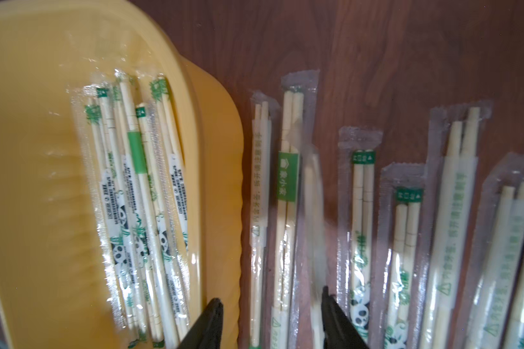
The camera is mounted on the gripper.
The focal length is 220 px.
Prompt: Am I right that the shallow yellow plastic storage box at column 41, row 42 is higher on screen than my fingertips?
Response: Yes

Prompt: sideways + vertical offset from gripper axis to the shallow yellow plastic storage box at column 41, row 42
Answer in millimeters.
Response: Left 127 millimeters, then up 103 millimeters

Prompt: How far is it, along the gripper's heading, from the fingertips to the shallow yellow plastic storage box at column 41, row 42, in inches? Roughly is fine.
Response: About 3 inches

